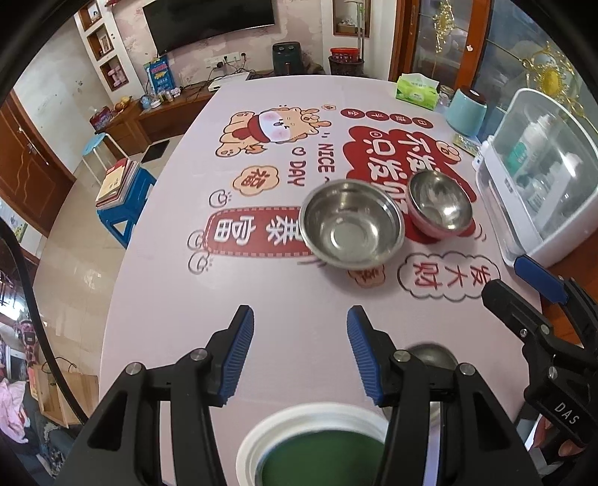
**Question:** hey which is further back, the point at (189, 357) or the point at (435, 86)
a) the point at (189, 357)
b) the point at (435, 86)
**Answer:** b)

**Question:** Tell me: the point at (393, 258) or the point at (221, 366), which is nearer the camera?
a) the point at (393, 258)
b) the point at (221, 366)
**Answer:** b)

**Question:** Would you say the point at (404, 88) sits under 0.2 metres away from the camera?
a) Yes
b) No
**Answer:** b)

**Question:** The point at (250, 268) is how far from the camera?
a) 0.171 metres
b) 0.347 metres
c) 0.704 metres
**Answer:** b)

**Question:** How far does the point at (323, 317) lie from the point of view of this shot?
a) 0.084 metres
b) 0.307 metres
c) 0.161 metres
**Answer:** b)

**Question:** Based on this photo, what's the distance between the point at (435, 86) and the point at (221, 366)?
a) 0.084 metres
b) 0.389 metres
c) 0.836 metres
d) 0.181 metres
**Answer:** c)

